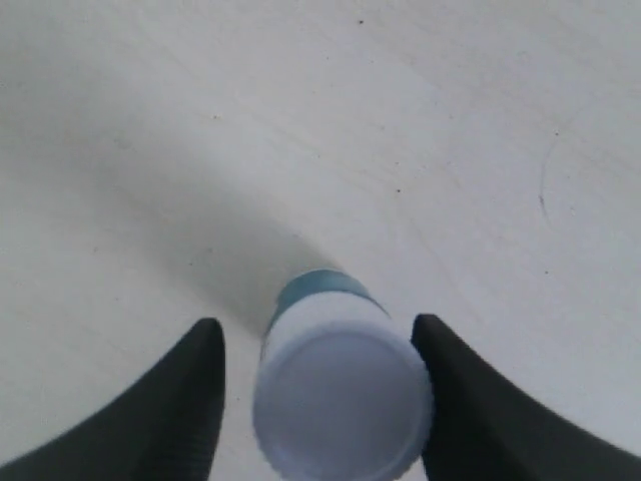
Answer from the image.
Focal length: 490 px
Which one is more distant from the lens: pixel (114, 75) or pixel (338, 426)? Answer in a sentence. Pixel (114, 75) lies farther out.
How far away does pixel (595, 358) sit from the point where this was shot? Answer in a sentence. It's 17.7 cm away.
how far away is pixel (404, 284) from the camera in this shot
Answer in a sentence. It's about 17.2 cm away.
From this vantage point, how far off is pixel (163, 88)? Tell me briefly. Around 16.5 cm.
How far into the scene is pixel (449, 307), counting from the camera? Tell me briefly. Approximately 17.3 cm.
